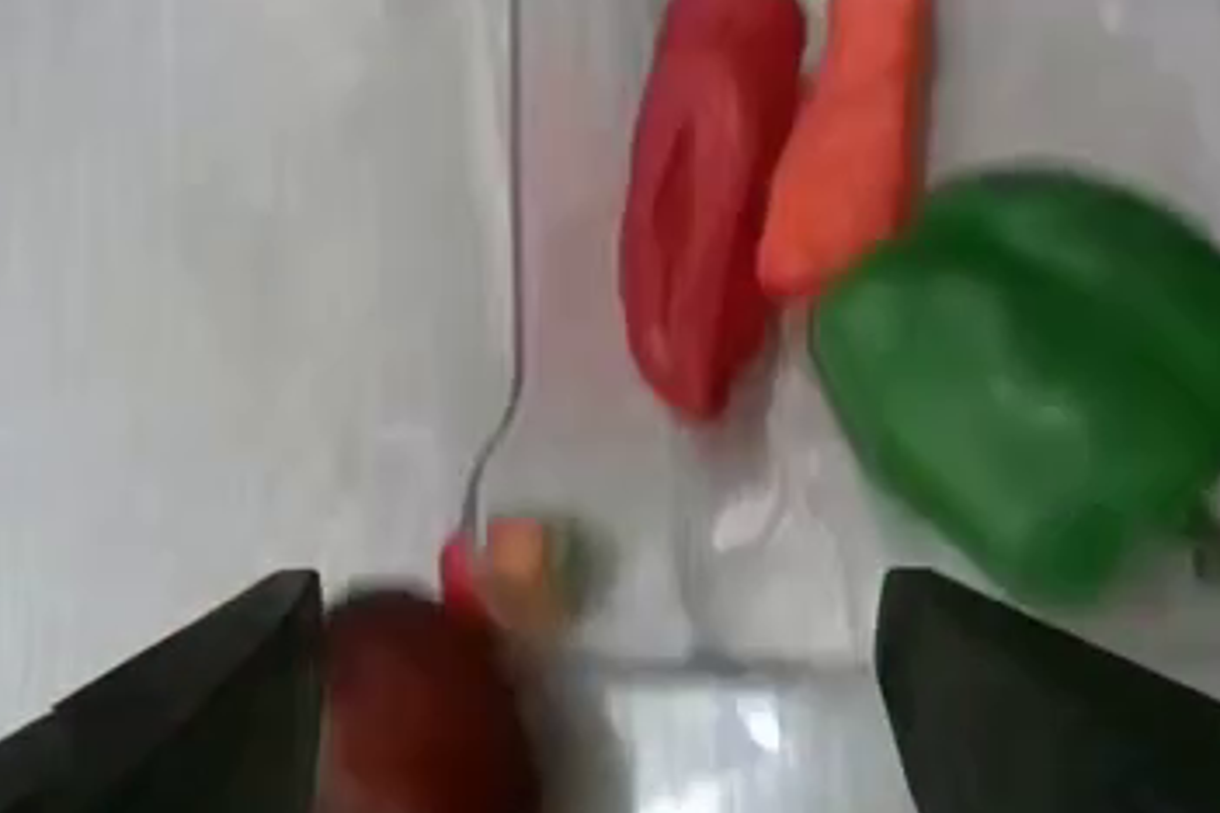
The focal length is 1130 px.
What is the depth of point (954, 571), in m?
0.251
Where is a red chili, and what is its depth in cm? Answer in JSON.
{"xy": [703, 182], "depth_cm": 25.4}
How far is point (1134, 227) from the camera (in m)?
0.201
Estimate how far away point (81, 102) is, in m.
0.410
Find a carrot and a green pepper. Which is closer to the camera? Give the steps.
Carrot: at (853, 74), depth ≈ 26.0 cm
Green pepper: at (1061, 422), depth ≈ 19.2 cm
Compare the depths: 19.2 < 26.0
Closer: green pepper
